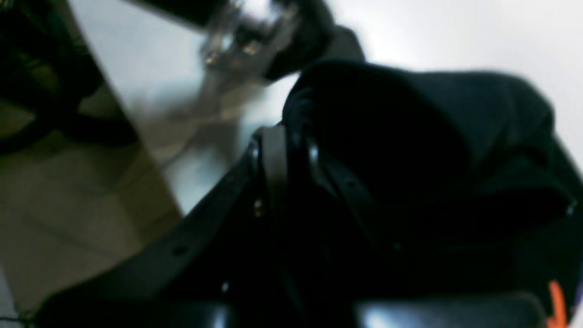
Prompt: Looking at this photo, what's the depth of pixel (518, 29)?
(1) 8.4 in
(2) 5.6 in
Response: 1

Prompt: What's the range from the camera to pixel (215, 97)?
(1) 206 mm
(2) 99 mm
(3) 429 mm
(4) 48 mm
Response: 1

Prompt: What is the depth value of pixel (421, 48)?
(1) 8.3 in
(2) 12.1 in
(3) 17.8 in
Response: 1

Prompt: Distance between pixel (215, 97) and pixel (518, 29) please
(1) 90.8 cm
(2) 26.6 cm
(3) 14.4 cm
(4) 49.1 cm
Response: 2

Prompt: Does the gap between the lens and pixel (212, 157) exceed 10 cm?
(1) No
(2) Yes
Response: 2

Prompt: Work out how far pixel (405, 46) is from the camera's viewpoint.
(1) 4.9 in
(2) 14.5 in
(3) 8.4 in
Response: 3

